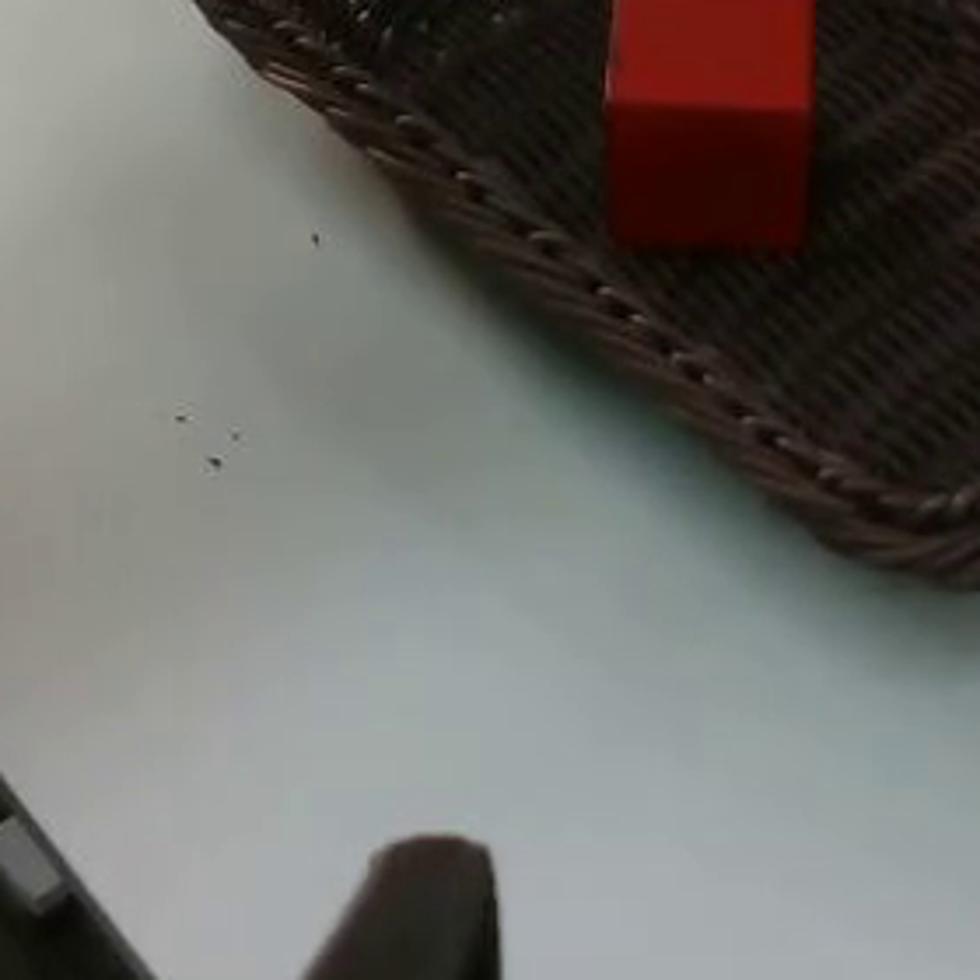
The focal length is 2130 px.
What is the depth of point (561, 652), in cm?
46.8
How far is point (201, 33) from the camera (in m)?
0.613
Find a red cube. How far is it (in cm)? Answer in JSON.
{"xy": [712, 57], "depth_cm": 49.9}
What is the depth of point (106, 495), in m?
0.503
